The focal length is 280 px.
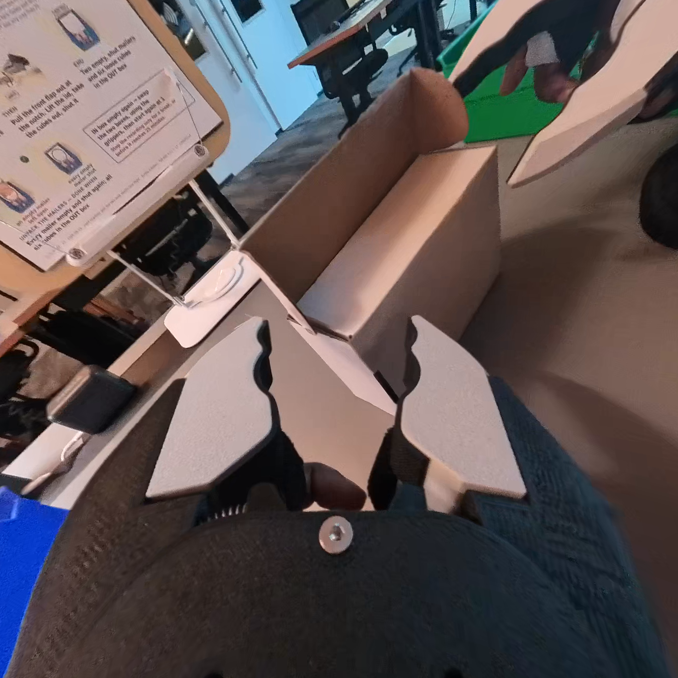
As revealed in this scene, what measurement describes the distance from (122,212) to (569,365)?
460 mm

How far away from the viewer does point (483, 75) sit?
17.2cm

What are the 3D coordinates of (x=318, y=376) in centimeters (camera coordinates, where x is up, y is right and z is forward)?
(-3.6, -2.0, 26.9)

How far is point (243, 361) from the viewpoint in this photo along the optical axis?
0.317 ft

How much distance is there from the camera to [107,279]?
4.573 ft

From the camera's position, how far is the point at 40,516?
0.207m

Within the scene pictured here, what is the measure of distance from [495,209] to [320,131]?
4184 millimetres

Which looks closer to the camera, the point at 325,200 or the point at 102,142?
the point at 325,200

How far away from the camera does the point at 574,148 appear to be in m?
0.140

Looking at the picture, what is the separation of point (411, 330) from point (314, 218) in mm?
80

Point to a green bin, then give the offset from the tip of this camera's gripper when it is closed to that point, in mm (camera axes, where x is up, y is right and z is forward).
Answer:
(513, 110), offset (251, 200, 181)

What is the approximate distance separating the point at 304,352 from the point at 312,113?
5.227 metres

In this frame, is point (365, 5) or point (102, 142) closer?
point (102, 142)

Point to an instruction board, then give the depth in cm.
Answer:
(91, 110), 31.6 cm

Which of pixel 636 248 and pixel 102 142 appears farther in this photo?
pixel 102 142

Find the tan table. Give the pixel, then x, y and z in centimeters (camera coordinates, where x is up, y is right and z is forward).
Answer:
(572, 330), at (0.6, 15.6, 19.0)

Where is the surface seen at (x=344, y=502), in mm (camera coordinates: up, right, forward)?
(-108, 4, 187)

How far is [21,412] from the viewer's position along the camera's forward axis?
49.49 inches

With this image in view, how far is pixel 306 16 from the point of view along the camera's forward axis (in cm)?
235.5

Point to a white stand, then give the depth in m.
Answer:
(209, 304), 0.459 m

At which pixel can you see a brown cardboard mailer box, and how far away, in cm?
[403, 253], 14.9 cm

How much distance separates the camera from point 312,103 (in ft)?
15.278
